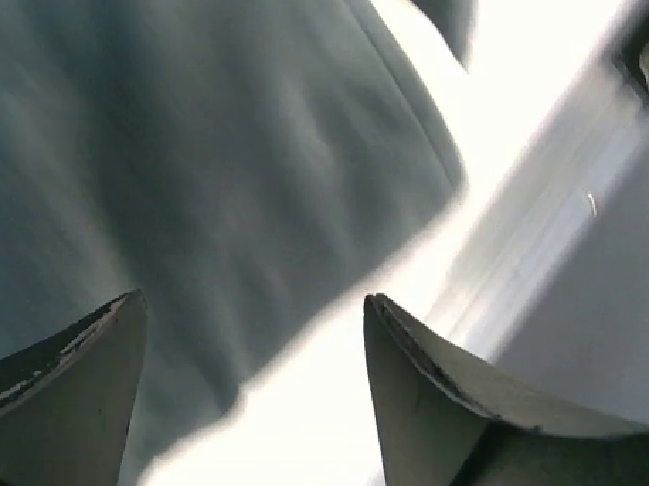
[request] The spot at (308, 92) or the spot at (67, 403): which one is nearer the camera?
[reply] The spot at (67, 403).
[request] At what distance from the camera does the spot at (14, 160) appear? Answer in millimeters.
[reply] 199 mm.
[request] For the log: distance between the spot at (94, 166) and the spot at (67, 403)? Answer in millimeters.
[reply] 146 mm.
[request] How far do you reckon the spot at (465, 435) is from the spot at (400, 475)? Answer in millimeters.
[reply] 42 mm.
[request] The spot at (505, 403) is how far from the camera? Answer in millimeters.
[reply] 79 mm.
